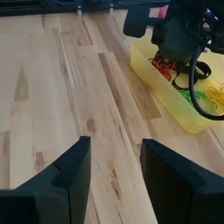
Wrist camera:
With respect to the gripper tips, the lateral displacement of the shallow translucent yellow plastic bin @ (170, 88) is 5.1 inches right.
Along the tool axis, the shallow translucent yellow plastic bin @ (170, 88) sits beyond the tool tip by 12.1 inches.
